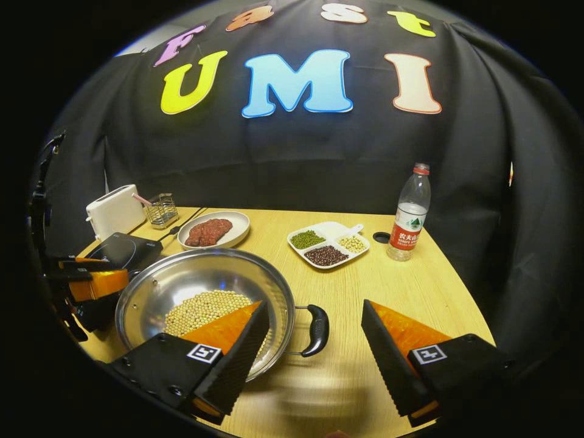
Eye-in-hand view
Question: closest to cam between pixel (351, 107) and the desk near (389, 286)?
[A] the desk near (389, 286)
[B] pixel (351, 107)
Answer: [A]

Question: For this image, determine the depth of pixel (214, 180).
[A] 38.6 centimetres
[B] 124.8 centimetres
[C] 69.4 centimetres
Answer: [C]

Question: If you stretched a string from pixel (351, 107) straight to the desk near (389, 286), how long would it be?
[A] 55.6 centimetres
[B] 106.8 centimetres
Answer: [A]

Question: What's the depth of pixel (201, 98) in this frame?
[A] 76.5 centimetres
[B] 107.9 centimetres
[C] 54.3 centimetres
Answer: [C]

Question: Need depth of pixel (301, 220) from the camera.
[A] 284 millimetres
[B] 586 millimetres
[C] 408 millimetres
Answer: [B]

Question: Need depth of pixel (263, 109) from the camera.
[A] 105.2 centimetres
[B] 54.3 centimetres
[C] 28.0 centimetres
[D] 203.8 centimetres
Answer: [B]

